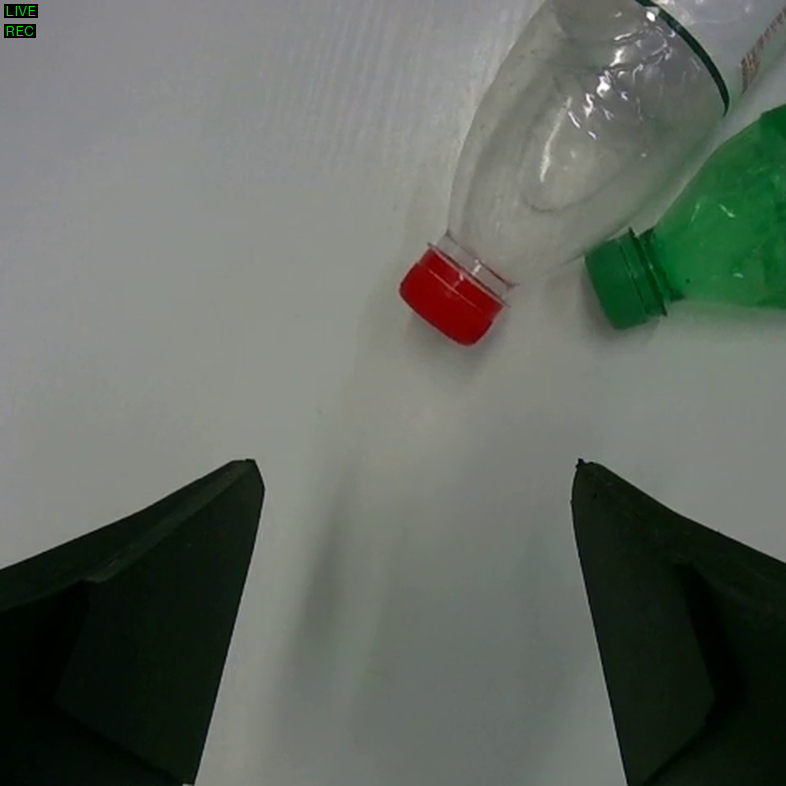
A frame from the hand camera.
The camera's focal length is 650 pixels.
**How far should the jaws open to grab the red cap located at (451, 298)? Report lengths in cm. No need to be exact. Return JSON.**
{"answer_cm": 2}

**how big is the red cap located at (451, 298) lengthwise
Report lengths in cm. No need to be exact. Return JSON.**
{"answer_cm": 3}

